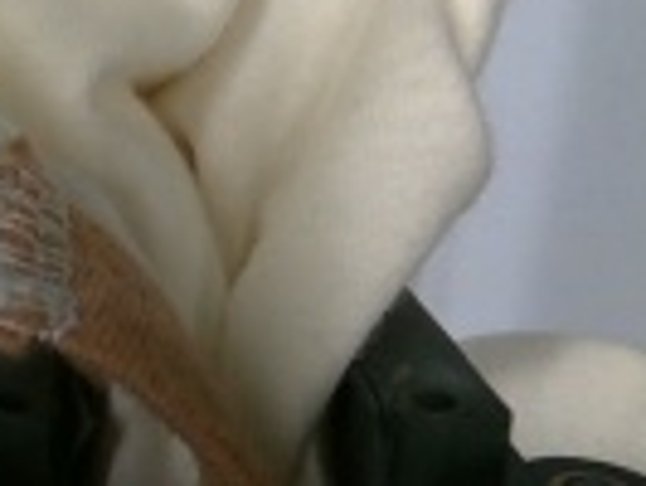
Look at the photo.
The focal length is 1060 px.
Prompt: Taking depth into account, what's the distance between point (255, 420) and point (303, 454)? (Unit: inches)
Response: 0.2 in

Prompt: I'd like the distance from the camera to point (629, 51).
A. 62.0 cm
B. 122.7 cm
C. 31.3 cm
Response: C

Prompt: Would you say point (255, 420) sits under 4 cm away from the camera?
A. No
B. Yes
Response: A

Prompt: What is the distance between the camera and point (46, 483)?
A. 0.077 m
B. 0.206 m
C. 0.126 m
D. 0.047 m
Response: A

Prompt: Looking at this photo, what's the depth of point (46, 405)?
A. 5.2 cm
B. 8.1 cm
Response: B

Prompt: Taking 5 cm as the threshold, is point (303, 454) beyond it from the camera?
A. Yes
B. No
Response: A

